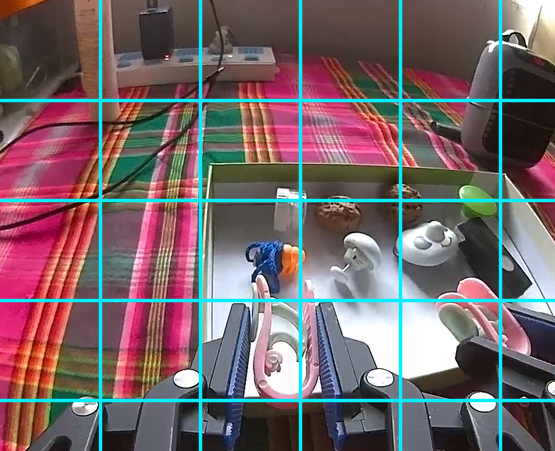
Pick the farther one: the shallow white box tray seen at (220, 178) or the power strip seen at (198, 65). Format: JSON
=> {"result": "power strip"}
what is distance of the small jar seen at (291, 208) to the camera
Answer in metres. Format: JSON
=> {"result_m": 0.203}
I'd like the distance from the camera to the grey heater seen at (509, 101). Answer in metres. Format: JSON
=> {"result_m": 0.260}
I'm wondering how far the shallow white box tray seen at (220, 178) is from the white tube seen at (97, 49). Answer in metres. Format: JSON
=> {"result_m": 0.195}
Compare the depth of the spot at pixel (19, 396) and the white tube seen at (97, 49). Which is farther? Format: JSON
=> {"result": "white tube seen at (97, 49)"}
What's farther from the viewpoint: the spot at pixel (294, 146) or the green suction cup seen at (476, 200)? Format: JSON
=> {"result": "spot at pixel (294, 146)"}
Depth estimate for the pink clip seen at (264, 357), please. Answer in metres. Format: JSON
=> {"result_m": 0.104}
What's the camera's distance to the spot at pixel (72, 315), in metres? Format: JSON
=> {"result_m": 0.165}
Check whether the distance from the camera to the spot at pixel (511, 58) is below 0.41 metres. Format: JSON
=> {"result": true}
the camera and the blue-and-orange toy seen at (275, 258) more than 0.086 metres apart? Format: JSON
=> {"result": true}
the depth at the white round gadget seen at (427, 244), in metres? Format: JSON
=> {"result_m": 0.196}
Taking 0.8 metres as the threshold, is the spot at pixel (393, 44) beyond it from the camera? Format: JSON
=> {"result": false}
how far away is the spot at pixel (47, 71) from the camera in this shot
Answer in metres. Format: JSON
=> {"result_m": 0.397}
